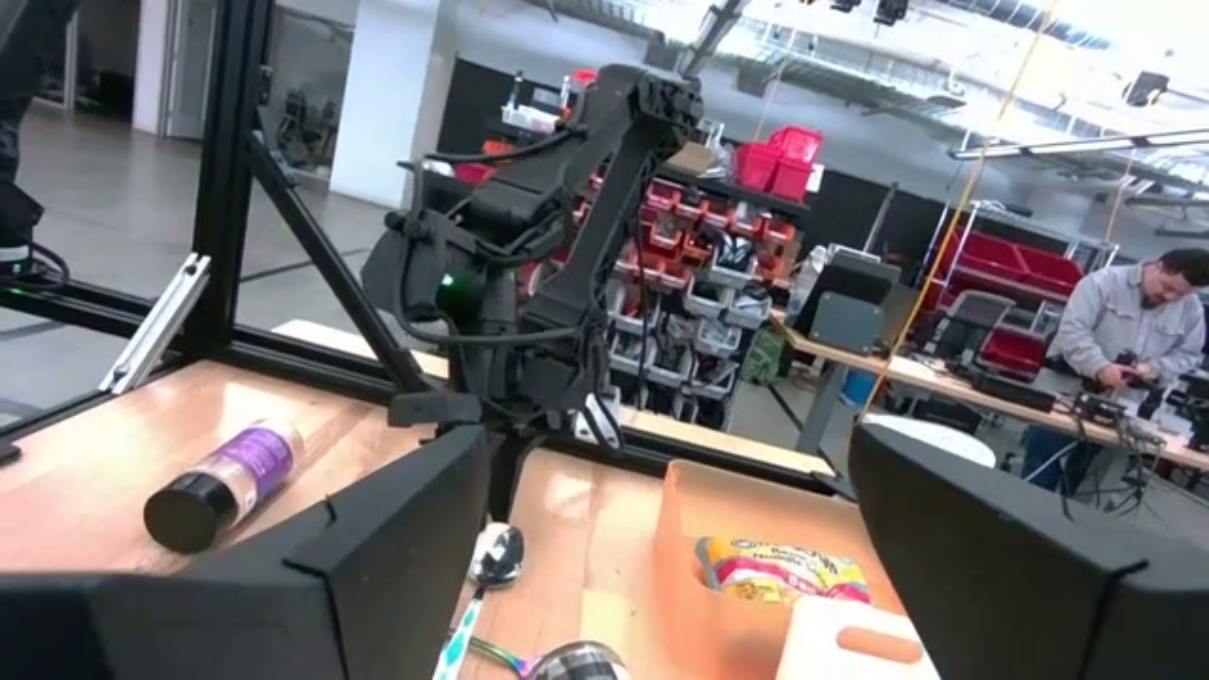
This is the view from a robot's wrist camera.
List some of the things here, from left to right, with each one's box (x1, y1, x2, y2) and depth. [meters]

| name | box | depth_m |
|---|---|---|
| purple bottle | [144, 419, 304, 553] | 0.364 |
| orange plastic bin | [654, 461, 905, 680] | 0.384 |
| red storage bin | [659, 261, 691, 289] | 2.251 |
| red storage bin | [682, 234, 712, 266] | 2.212 |
| yellow snack bag | [697, 536, 871, 604] | 0.450 |
| red storage bin | [737, 142, 782, 191] | 2.152 |
| red storage bin | [761, 219, 795, 244] | 2.206 |
| red storage bin | [769, 127, 824, 164] | 2.134 |
| red storage bin | [769, 157, 812, 202] | 2.152 |
| white cutting board | [776, 595, 939, 680] | 0.367 |
| black office chair | [924, 291, 1014, 363] | 3.465 |
| red storage bin | [979, 327, 1045, 382] | 3.459 |

